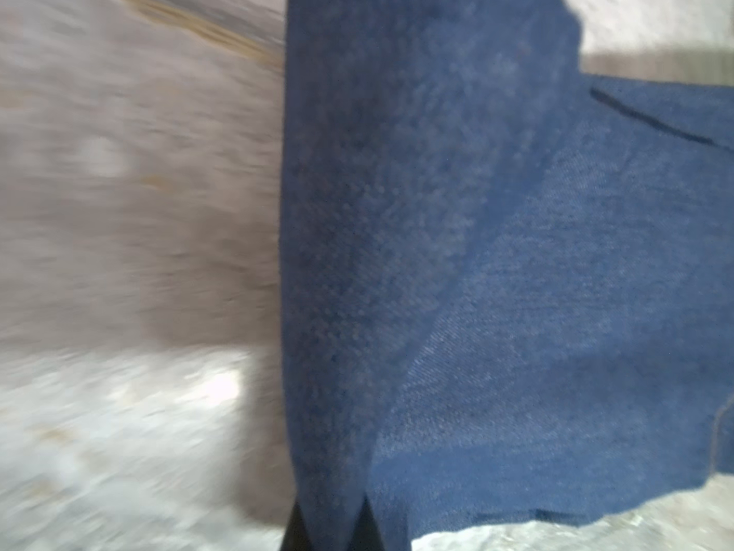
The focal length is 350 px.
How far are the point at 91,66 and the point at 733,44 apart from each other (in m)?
0.257

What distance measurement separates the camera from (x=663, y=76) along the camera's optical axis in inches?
6.50

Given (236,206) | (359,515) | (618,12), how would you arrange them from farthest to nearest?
(618,12), (236,206), (359,515)

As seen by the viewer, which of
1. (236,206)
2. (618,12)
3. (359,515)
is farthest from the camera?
(618,12)

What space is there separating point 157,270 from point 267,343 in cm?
4.3

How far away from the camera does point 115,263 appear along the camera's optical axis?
9.5 cm

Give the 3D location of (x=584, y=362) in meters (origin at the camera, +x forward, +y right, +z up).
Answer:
(0.152, 0.086, -0.033)

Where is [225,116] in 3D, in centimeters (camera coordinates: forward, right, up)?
(9.8, -4.2, 4.3)

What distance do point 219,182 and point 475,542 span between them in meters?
0.223

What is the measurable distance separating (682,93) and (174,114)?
19.9 centimetres

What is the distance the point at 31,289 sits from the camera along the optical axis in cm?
8.8

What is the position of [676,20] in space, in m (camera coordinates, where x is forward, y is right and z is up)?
(0.161, 0.126, 0.098)

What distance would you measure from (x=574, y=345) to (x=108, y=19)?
17.9cm

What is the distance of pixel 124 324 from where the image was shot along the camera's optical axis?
0.100m

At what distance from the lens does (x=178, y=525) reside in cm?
12.6

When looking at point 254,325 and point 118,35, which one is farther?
point 254,325

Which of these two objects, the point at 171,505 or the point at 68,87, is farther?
the point at 171,505

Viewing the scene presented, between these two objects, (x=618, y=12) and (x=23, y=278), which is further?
(x=618, y=12)

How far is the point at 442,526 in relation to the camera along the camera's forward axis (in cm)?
18.2

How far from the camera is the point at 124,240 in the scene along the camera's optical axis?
0.095 m

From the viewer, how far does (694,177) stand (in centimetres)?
17.1

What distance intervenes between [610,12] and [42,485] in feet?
0.841

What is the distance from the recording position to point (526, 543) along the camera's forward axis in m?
0.228
